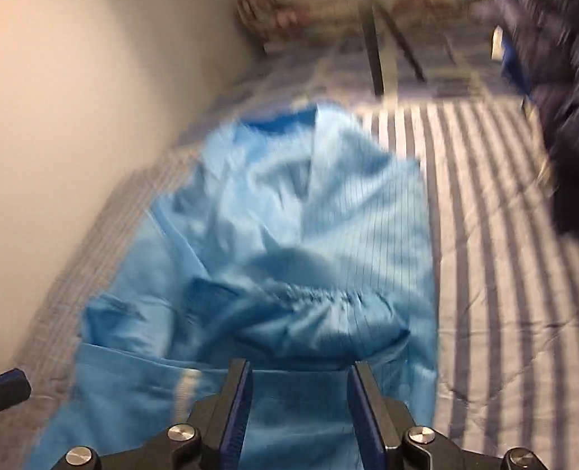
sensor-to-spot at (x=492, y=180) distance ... 0.296m.
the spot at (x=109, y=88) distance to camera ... 0.597m.
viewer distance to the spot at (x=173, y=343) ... 0.278m.
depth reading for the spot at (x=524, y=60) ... 0.185m.
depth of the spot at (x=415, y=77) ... 0.557m.
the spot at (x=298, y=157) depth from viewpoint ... 0.407m.
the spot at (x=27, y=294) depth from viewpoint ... 0.448m.
